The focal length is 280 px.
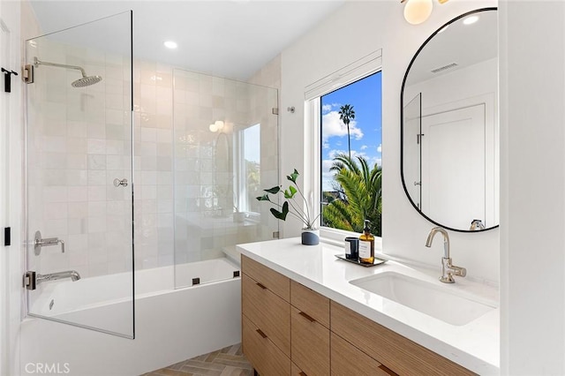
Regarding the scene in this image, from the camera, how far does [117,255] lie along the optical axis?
81.5 inches

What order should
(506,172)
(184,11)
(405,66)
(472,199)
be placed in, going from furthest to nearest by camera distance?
(184,11) > (405,66) > (472,199) > (506,172)

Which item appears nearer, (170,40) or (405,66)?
(405,66)

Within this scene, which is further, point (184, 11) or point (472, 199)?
point (184, 11)

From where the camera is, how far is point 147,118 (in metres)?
2.80

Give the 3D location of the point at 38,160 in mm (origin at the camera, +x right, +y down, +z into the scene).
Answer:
(-1644, -187, 1882)

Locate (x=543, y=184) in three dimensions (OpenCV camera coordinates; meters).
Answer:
(0.41, -0.01, 0.44)

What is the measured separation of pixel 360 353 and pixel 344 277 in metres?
0.33

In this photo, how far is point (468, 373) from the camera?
70 cm

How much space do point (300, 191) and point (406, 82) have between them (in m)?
1.22

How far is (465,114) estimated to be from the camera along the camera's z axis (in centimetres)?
128

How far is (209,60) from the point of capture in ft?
9.20

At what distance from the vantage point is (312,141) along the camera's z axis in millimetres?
2416

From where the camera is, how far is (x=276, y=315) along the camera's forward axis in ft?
4.98

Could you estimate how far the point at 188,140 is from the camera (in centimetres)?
251

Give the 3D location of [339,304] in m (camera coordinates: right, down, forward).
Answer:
(0.23, 0.47, 1.11)

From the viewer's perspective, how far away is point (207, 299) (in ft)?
7.30

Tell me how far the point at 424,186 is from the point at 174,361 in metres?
2.09

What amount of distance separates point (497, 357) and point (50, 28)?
322 cm

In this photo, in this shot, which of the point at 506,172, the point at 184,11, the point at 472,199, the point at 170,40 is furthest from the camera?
the point at 170,40

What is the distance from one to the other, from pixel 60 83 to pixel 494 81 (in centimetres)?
251

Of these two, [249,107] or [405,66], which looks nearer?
[405,66]

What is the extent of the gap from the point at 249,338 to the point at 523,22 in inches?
76.6
